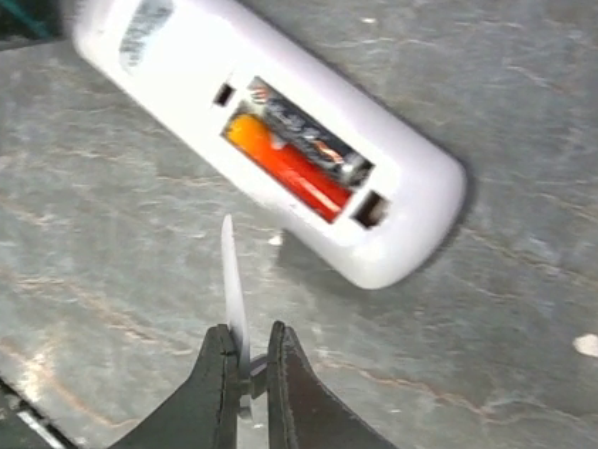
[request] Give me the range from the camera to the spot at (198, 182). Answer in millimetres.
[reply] 215 millimetres.
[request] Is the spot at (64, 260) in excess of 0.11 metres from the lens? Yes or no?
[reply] Yes.
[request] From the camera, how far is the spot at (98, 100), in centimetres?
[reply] 22.8 centimetres.
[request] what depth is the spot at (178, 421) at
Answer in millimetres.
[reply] 85 millimetres.
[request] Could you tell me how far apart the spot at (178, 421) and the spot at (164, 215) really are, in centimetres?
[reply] 14.4 centimetres.
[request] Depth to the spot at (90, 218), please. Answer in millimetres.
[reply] 234 millimetres.
